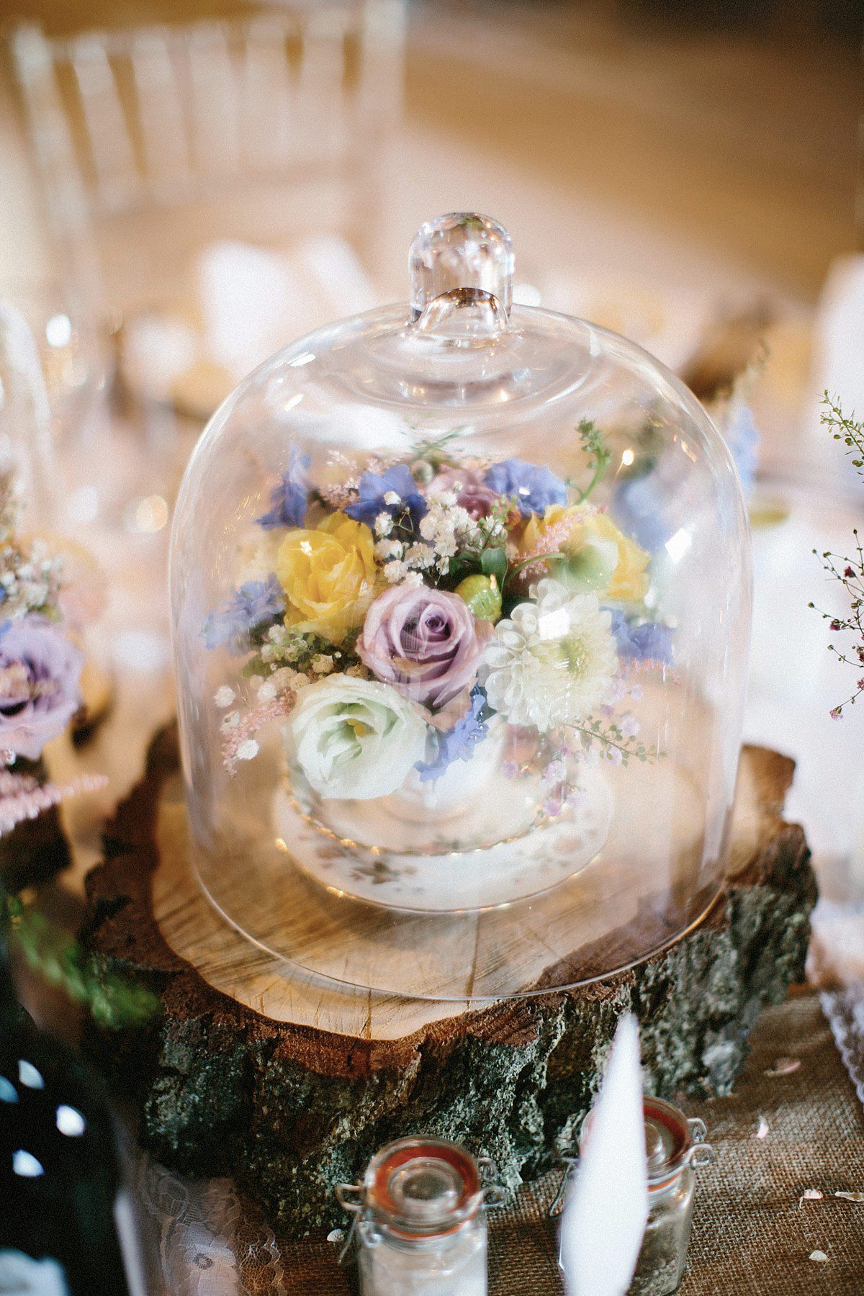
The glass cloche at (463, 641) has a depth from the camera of 27.0 inches.
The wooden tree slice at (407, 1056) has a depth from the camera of 27.8 inches.
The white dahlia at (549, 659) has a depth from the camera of 27.7 inches.
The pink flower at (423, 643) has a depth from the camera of 27.0 inches.
